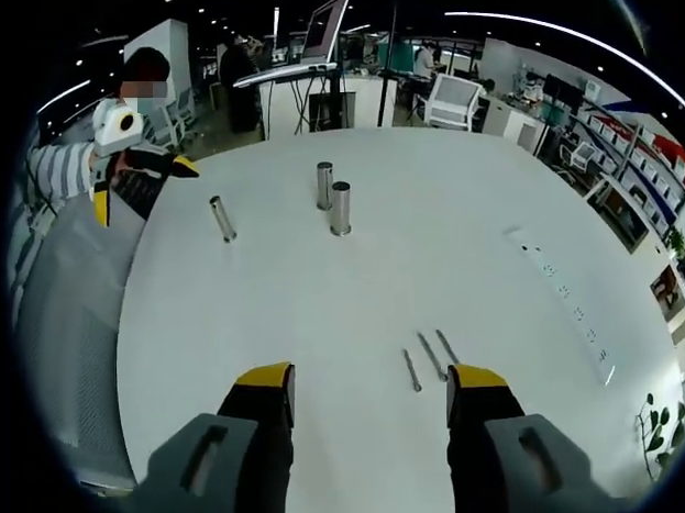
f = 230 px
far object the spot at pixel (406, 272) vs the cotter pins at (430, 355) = spot at pixel (406, 272)
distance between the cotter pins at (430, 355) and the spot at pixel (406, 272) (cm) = 9.4
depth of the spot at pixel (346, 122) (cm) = 193.3
